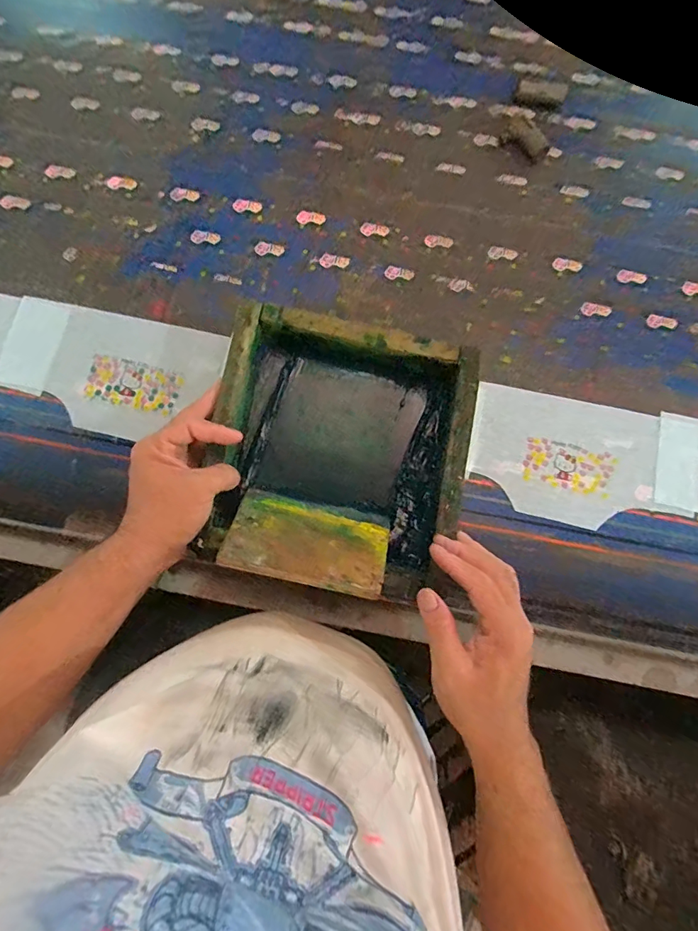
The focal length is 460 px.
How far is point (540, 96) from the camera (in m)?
0.562
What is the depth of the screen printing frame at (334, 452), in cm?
45.4
